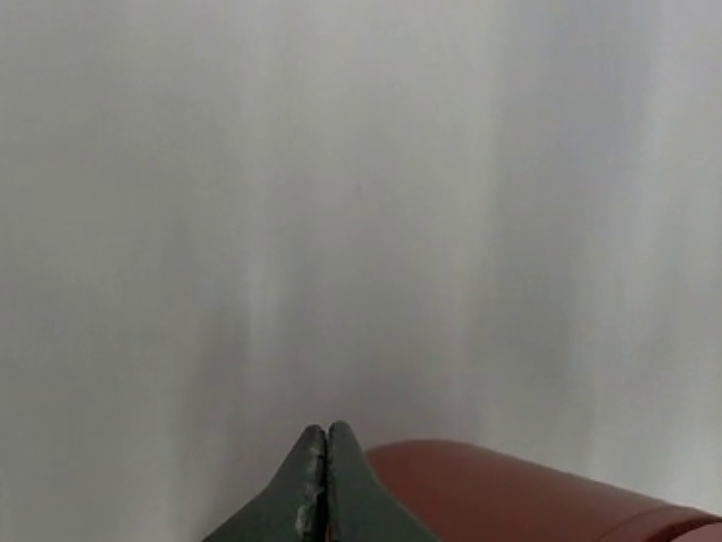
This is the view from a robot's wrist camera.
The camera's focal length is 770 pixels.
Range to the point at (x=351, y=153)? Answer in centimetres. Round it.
22 cm.

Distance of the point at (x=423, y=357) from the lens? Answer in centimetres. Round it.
24 cm.

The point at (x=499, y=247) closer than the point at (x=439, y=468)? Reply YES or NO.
NO.

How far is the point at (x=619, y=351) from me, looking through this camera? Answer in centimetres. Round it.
31 cm.

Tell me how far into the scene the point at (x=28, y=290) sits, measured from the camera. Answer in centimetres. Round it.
16 cm.

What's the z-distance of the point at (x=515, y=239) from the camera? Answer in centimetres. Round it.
27 cm.

